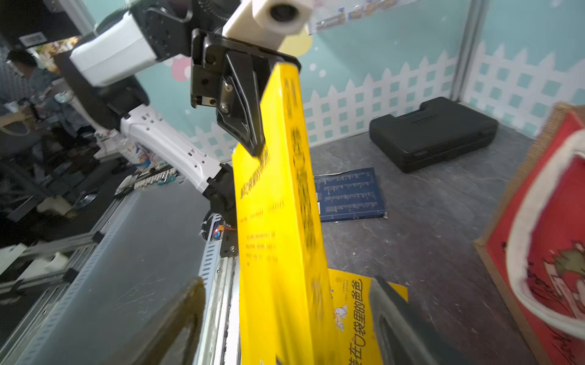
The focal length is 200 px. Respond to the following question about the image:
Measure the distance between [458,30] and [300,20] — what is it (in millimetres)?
758

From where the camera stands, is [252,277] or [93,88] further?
[93,88]

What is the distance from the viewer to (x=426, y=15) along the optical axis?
588mm

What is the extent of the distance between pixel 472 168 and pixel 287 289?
57.8 centimetres

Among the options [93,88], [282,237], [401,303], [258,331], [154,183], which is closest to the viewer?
[401,303]

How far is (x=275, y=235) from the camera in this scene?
0.121 meters

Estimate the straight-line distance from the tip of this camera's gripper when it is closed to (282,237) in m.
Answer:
0.025

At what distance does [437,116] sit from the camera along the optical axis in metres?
0.552

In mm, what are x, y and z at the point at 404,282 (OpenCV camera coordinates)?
(198, 167, 348)

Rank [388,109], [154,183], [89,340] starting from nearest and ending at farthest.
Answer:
[89,340], [388,109], [154,183]

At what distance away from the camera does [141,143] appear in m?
0.399

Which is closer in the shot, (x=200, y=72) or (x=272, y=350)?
(x=272, y=350)

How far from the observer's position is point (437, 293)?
1.065ft

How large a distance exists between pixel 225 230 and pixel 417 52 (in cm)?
76.3

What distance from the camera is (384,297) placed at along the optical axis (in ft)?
0.280

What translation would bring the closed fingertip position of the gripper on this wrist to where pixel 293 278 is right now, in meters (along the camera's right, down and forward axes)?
(0.002, -0.005, 0.004)

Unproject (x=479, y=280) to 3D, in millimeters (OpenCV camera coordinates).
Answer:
(304, 153, 324)

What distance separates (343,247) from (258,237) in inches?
12.31

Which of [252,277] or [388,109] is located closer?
[252,277]

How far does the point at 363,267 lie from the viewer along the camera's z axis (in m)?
0.382

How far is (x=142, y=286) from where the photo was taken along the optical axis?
1.563ft

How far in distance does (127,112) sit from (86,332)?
1.429 feet

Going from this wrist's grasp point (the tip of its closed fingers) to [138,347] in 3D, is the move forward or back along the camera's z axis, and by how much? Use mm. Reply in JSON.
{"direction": "back", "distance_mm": 35}

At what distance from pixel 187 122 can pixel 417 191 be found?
0.721 m

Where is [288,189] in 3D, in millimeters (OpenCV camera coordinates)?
(0, 6, 102)

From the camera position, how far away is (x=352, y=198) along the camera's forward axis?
19.38 inches

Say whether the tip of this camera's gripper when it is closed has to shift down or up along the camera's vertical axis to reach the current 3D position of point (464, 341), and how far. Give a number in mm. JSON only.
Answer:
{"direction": "down", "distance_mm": 158}
